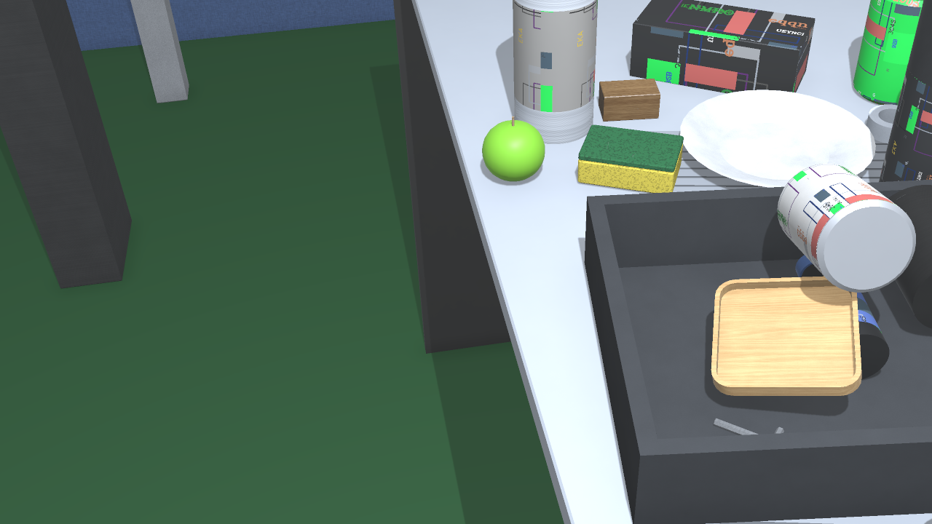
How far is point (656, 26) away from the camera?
3.898 ft

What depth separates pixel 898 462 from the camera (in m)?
0.687

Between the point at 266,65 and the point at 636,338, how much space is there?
2688mm

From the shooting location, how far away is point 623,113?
1.153 meters

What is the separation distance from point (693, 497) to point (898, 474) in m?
0.137

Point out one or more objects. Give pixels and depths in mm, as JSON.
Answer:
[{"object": "sponge", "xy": [630, 159], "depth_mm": 1030}, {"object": "tray", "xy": [786, 338], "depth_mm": 802}]

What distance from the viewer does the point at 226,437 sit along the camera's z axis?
81.66 inches

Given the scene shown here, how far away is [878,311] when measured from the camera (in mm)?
885

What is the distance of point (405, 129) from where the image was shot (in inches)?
74.59

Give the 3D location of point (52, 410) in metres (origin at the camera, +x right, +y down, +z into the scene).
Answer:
(-0.866, 0.310, 2.156)

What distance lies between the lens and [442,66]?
4.199ft

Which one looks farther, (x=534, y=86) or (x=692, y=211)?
(x=534, y=86)

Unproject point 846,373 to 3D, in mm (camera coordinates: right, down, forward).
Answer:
(283, 83, 766)

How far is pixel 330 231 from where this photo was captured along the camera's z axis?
8.575 feet

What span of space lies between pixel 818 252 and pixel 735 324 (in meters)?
0.091

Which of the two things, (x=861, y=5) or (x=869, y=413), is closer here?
(x=869, y=413)

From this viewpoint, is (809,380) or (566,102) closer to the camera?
(809,380)

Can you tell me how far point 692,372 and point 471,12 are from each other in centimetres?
73.1
